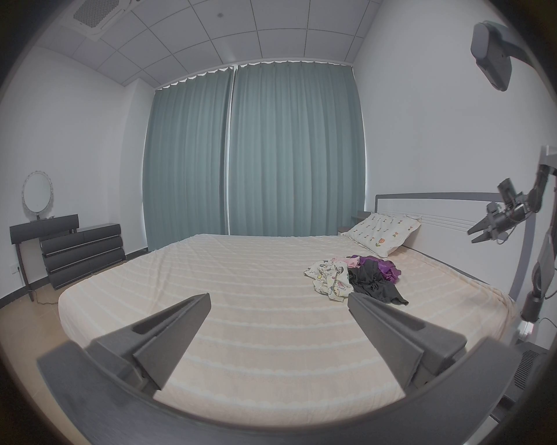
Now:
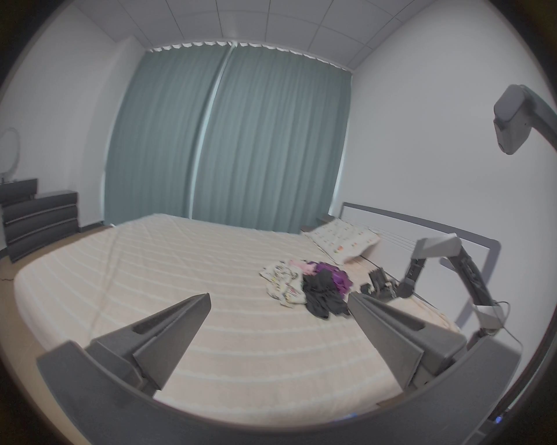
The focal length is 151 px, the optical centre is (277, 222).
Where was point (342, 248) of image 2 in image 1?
[383, 240]
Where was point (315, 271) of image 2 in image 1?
[359, 264]
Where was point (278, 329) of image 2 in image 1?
[330, 322]
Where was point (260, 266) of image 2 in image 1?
[304, 267]
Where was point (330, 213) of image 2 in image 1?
[365, 209]
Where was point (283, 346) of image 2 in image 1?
[337, 338]
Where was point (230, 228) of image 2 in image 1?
[269, 238]
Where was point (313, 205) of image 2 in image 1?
[346, 204]
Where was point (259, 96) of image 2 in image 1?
[272, 110]
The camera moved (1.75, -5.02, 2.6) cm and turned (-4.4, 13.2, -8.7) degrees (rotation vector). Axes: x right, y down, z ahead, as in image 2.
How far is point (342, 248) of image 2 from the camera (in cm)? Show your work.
Same point in image 1: (383, 240)
Lens distortion: too large to triangulate
Depth ≈ 108.9 cm
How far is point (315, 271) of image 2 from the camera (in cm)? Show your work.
Same point in image 1: (359, 264)
Lens distortion: too large to triangulate
Depth ≈ 73.2 cm
